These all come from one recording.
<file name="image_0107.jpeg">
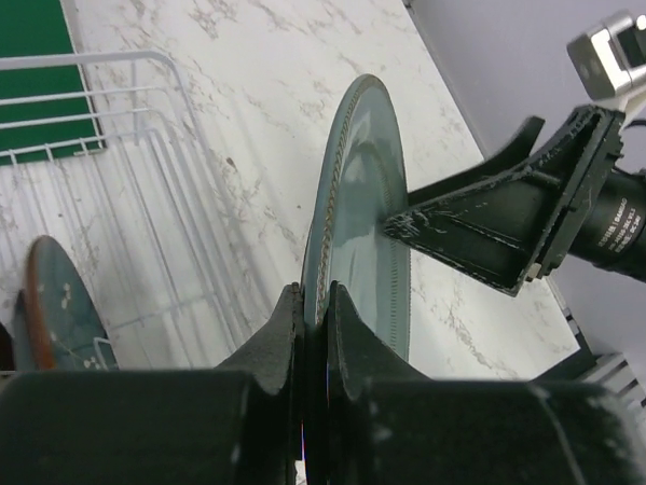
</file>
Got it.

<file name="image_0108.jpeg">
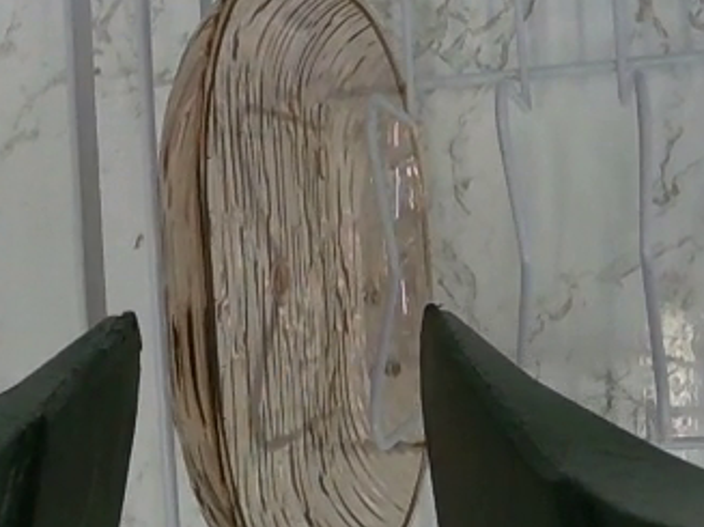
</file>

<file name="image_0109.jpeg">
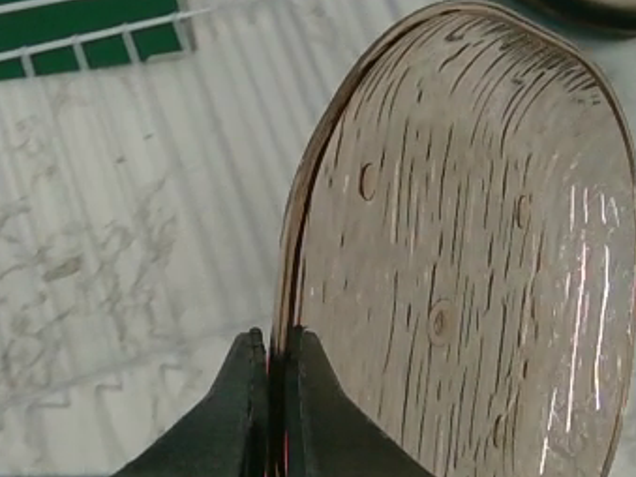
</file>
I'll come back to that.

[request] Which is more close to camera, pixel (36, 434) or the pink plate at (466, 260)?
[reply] pink plate at (466, 260)
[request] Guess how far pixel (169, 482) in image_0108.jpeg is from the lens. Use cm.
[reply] 28.5
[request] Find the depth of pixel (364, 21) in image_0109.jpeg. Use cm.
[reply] 49.4
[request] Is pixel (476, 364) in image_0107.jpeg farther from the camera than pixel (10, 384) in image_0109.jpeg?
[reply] Yes
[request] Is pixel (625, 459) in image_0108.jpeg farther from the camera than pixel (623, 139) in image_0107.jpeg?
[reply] No
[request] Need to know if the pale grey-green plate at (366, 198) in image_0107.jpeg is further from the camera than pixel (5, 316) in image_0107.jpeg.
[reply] No
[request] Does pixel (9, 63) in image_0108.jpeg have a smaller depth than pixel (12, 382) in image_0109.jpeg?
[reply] Yes
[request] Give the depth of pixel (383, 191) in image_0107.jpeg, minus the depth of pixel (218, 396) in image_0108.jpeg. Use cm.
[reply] 11.3
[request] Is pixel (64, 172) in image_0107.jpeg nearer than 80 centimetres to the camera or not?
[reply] Yes
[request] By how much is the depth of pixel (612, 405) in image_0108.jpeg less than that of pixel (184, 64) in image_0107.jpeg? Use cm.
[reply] 24.9
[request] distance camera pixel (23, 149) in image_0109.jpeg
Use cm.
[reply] 41.7
